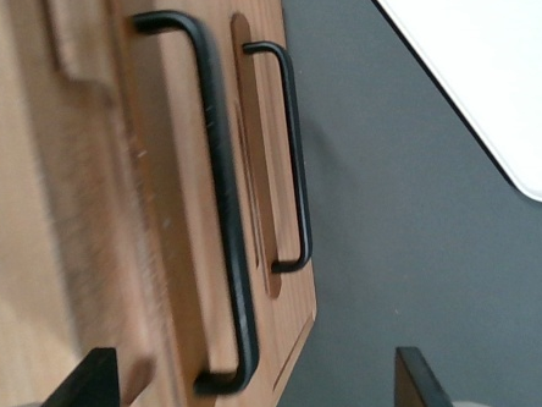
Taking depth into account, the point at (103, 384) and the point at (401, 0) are 39 centimeters apart.
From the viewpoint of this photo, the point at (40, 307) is 16 centimeters away.
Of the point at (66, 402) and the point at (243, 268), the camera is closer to the point at (66, 402).
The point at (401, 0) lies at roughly 41 centimeters from the camera.
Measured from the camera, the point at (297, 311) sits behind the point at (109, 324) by 25 centimeters.
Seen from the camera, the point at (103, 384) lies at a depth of 13 centimeters.
